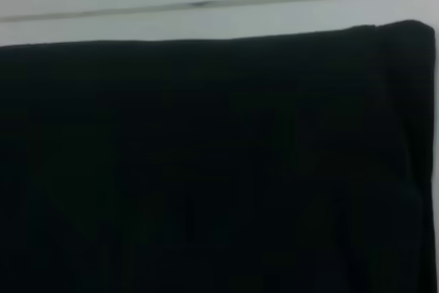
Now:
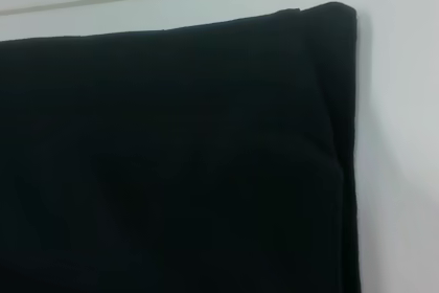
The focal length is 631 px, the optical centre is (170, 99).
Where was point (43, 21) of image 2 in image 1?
[111, 27]
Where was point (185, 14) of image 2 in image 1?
[262, 28]
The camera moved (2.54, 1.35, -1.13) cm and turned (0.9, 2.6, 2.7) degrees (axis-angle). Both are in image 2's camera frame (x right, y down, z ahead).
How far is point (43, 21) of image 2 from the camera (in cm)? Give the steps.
Match in image 1: (111, 27)
Lens distortion: small
Without the rotation = (111, 27) rotated by (-0.9, -2.6, -2.7) degrees = (79, 40)
Parallax in x = 79 − 43 = 36 px
Pixels from centre = 79 − 170 = -91 px
Depth = (focal length × move right − pixels from centre × move ahead) ÷ parallax = (631 × 2.54 − (-91) × (-1.13)) ÷ 36 = (1602.74 − 102.83) ÷ 36 = 1499.91 ÷ 36 = 41.7 cm
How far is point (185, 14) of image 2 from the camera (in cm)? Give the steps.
Match in image 1: (262, 28)
Lens distortion: small
Without the rotation = (262, 28) rotated by (-0.9, -2.6, -2.7) degrees = (230, 35)
Parallax in x = 230 − 185 = 45 px
Pixels from centre = 230 − 170 = 60 px
Depth = (focal length × move right − pixels from centre × move ahead) ÷ parallax = (631 × 2.54 − 60 × (-1.13)) ÷ 45 = (1602.74 − (-67.8)) ÷ 45 = 1670.54 ÷ 45 = 37.1 cm
